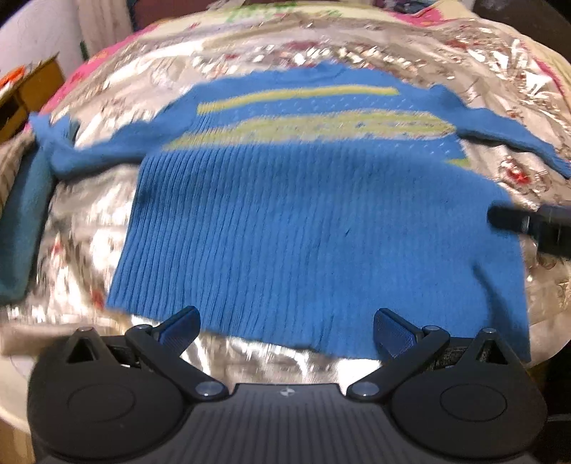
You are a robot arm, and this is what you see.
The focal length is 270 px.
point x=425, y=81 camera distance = 36.2 centimetres
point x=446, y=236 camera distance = 17.9 centimetres
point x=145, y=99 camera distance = 33.3 centimetres
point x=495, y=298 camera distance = 15.9 centimetres
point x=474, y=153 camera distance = 26.5 centimetres
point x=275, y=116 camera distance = 28.8 centimetres
